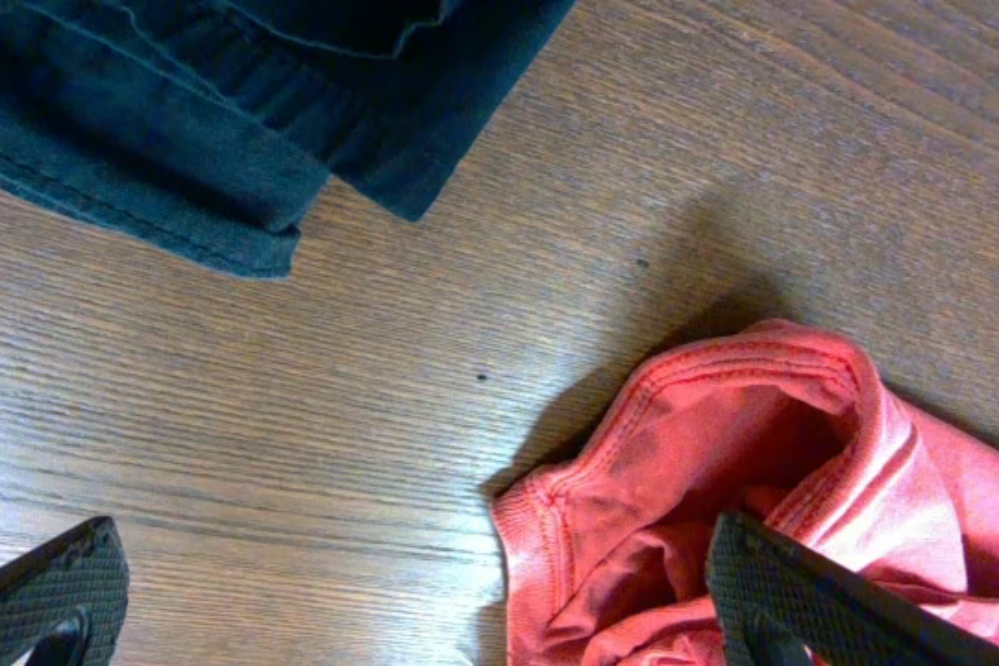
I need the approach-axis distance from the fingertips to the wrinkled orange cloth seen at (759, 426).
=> Approximately 0.072 meters.
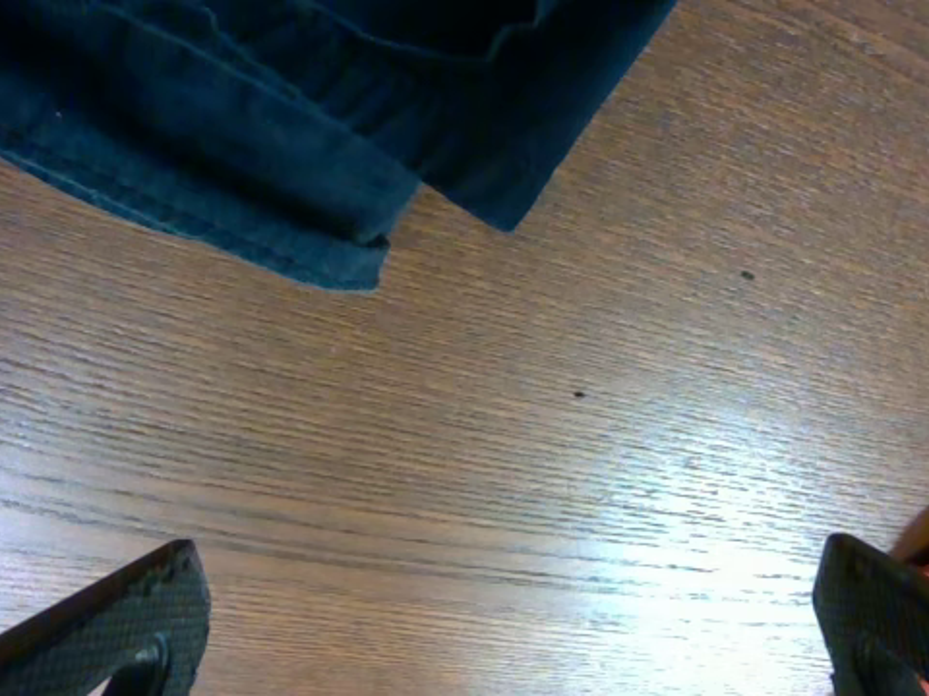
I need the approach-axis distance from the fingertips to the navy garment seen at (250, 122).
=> Approximately 0.035 meters.
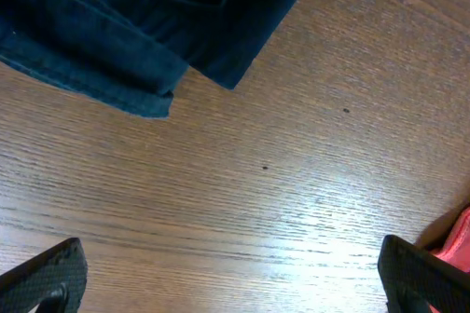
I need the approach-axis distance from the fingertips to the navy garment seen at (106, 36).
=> Approximately 0.035 meters.
